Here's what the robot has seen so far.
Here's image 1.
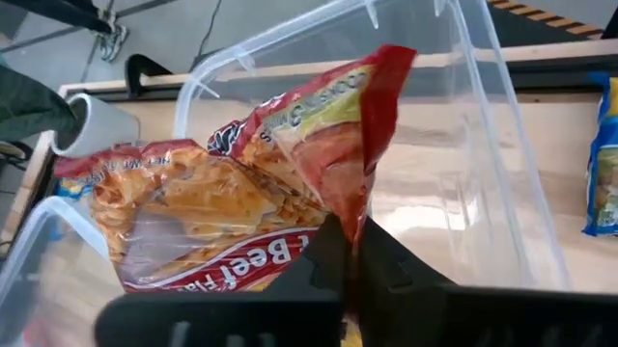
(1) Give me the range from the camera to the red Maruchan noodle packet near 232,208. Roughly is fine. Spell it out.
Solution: Eleven centimetres
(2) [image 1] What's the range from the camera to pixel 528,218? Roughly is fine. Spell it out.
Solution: Twenty-two centimetres
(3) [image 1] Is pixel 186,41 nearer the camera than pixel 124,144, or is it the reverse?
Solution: Pixel 124,144
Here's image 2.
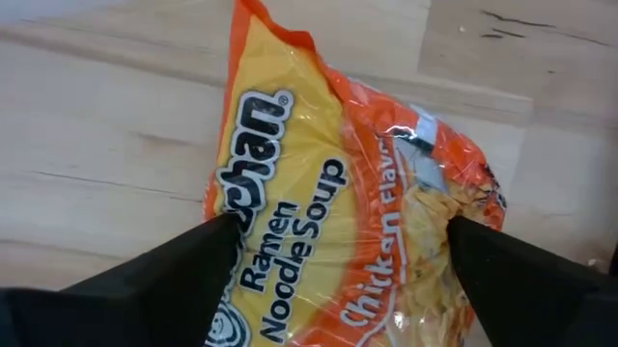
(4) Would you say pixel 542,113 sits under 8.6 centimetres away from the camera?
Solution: No
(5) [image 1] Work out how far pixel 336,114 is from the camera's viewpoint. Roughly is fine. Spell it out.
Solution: Nine centimetres
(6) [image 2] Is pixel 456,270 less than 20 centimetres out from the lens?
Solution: Yes
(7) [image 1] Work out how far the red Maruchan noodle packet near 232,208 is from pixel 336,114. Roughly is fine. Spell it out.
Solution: Five centimetres
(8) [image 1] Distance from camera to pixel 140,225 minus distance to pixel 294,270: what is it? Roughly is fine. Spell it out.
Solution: Five centimetres
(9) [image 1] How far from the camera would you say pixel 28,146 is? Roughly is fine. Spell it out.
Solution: One hundred thirteen centimetres
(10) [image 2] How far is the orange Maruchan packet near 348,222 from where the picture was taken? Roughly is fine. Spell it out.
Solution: Ten centimetres
